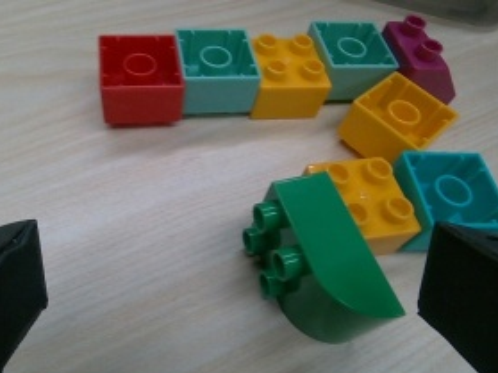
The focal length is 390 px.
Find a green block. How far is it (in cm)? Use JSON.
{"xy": [323, 277], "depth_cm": 10.4}
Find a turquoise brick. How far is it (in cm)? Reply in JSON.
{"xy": [218, 63], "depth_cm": 16.8}
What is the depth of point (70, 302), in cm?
12.7
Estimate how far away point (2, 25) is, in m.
0.191
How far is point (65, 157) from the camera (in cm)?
15.5
